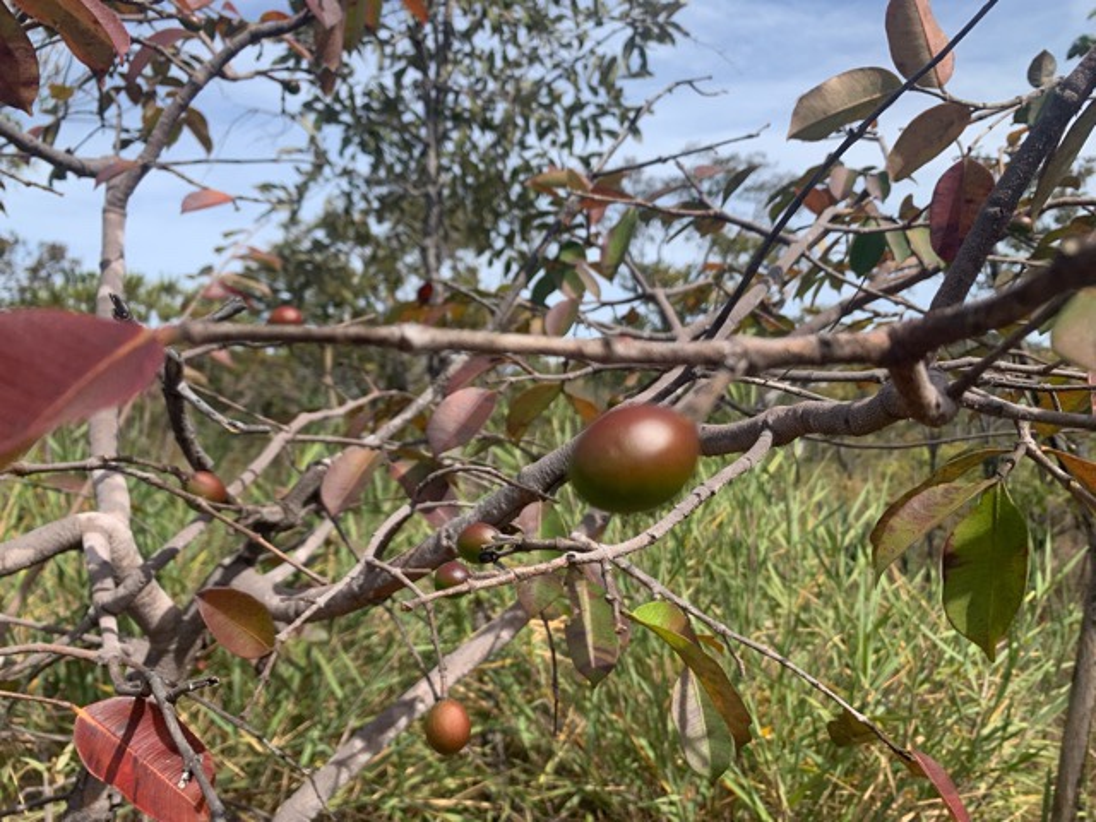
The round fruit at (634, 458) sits 0.38 m from the camera.
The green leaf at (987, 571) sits 0.61 m from the camera.
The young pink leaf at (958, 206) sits 0.66 m from the camera.
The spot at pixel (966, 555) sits 0.61 m from the camera.
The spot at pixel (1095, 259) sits 0.34 m from the camera.
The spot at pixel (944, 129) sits 0.65 m from the camera.
